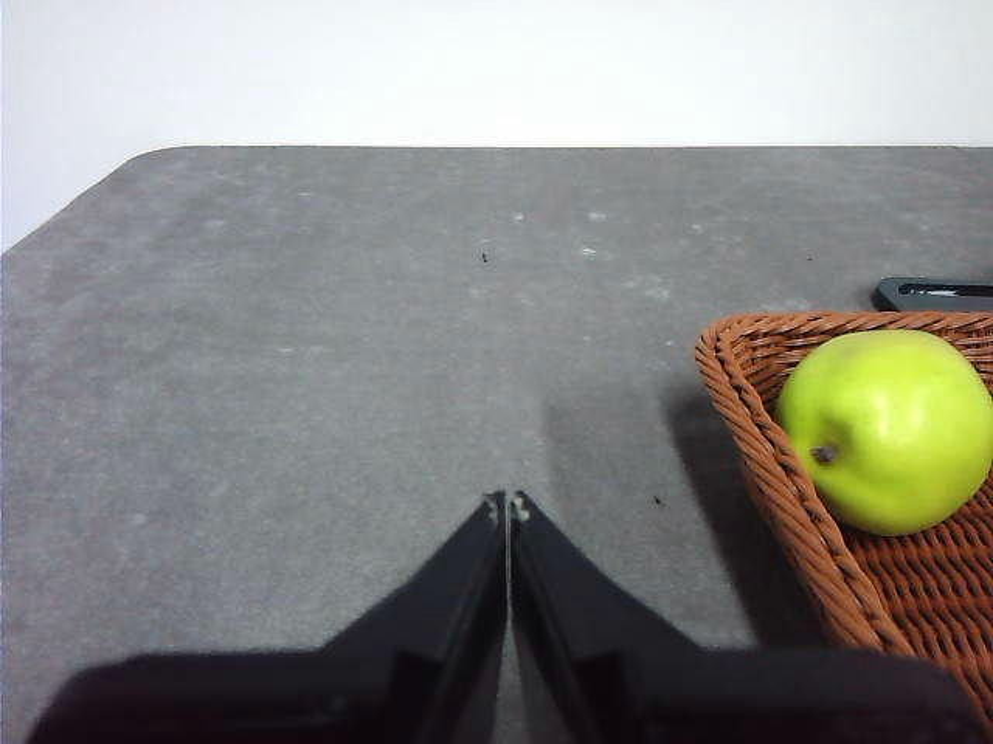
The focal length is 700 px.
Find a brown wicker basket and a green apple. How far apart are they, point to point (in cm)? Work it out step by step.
Brown wicker basket: pixel (775, 465), depth ≈ 22.3 cm
Green apple: pixel (889, 430), depth ≈ 23.0 cm
Offset in the image plane ≈ 4.1 cm
Depth offset = 23.0 - 22.3 = 0.7 cm
Distance = sqrt(offset in the image plane^2 + depth offset^2) = sqrt(4.1^2 + 0.7^2) = 4.2 cm
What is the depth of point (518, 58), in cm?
69.1
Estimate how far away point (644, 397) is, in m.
0.365
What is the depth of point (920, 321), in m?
0.307
